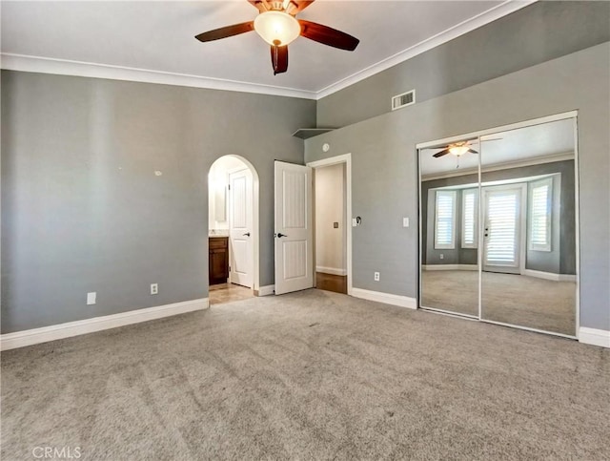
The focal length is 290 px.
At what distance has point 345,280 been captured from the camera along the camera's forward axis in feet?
19.7

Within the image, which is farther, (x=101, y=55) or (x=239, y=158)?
(x=239, y=158)

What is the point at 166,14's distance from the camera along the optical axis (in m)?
2.85

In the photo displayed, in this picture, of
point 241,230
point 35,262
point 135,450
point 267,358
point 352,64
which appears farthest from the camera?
point 241,230

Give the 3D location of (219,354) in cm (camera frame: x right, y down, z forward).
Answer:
(-75, 109, 259)

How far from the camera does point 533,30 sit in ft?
10.1

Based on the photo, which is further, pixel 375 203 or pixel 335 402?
pixel 375 203

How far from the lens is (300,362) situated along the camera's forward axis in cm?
241

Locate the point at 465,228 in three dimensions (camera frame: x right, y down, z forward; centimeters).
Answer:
(196, -2, 358)

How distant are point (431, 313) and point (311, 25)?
3.37 meters

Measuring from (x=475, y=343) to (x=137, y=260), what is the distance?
3.82 meters

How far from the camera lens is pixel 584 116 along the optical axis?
268 centimetres

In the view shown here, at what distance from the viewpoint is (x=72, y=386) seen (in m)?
2.12

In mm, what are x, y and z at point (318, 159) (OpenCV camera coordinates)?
(236, -1207, 5023)

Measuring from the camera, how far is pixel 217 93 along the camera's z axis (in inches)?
167

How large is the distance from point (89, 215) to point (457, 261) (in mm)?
4390

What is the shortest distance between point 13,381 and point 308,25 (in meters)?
3.64

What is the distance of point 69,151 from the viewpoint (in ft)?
10.6

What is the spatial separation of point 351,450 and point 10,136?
13.4ft

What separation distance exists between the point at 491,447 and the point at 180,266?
142 inches

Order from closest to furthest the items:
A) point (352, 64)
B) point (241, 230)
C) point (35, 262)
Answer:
point (35, 262) < point (352, 64) < point (241, 230)

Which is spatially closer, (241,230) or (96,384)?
(96,384)

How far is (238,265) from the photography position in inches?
222
